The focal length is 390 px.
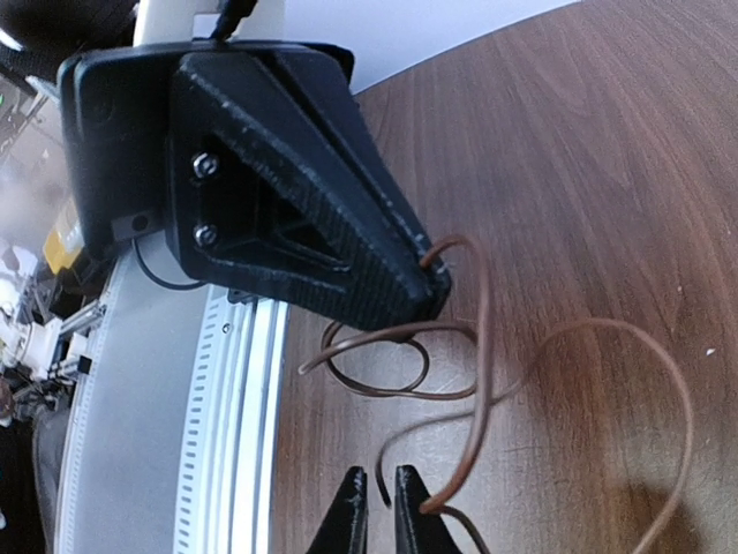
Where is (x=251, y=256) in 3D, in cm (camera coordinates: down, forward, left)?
(-0.5, 10.0, 3.2)

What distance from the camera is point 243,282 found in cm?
9.8

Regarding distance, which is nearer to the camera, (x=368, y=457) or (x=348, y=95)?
(x=348, y=95)

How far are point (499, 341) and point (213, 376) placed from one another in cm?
26.1

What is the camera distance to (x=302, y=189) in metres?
0.074

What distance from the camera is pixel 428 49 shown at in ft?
1.381

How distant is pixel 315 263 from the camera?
0.307 feet

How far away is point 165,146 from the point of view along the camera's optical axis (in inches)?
3.54

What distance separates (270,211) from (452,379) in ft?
0.517

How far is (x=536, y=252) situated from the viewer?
226mm

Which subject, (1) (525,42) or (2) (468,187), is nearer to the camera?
(2) (468,187)

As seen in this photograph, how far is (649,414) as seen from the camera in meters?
0.151

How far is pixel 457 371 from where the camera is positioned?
221 mm

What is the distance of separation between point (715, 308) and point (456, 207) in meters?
0.186

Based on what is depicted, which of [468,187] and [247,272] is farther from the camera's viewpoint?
[468,187]

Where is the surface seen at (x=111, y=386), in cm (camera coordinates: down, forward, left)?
(16.4, 47.0, 38.8)

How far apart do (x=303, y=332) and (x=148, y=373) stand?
0.859 feet
